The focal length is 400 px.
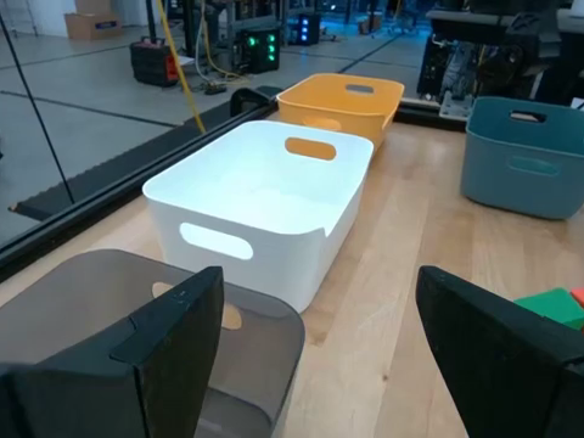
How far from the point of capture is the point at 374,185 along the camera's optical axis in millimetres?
486

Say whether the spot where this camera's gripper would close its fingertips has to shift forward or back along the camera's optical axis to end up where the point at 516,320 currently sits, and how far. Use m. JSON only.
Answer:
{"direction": "back", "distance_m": 0.036}

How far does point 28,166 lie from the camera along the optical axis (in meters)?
2.341

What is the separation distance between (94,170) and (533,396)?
8.403 feet

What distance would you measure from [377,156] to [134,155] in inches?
90.59

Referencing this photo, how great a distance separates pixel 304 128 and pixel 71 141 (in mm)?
2779

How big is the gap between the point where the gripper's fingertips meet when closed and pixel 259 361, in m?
0.104

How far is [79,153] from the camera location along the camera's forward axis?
2.529 metres

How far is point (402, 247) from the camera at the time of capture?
37.5 cm

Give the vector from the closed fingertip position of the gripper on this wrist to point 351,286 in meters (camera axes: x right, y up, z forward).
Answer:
(0.041, -0.035, 0.215)

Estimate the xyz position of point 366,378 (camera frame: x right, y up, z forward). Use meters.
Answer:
(0.047, -0.101, 0.248)

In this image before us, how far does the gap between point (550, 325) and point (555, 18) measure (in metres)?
0.672

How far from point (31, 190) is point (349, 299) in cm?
232.2

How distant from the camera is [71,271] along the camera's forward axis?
203 mm

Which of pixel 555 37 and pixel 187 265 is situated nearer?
pixel 187 265

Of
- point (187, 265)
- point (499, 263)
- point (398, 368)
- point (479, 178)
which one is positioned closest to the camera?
point (398, 368)

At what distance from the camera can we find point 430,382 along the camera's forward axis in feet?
0.814

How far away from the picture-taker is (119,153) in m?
2.535

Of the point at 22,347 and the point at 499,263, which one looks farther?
the point at 499,263

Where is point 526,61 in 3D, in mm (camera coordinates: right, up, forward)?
(341, 230, 579)

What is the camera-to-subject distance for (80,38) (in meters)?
5.205

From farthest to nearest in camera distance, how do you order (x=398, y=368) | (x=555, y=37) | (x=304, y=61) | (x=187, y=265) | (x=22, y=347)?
(x=304, y=61) > (x=555, y=37) > (x=187, y=265) > (x=398, y=368) > (x=22, y=347)

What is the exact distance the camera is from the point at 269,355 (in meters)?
0.189

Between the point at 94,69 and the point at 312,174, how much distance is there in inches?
190.19

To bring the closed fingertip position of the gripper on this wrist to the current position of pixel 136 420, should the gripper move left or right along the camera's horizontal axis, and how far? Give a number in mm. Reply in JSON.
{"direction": "left", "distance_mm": 31}

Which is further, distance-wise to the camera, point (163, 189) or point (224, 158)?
point (224, 158)

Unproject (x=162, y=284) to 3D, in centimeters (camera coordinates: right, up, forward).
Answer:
(-7.2, -3.6, 21.6)
